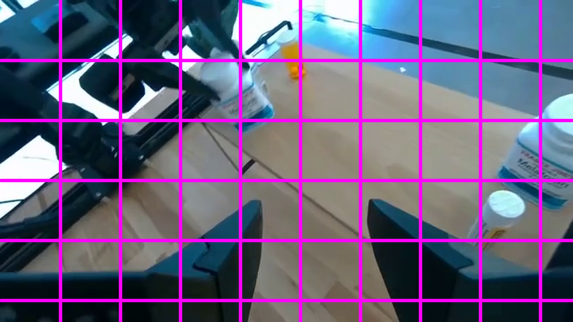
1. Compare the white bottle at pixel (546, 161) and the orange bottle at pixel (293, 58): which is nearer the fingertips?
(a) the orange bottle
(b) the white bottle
(b) the white bottle
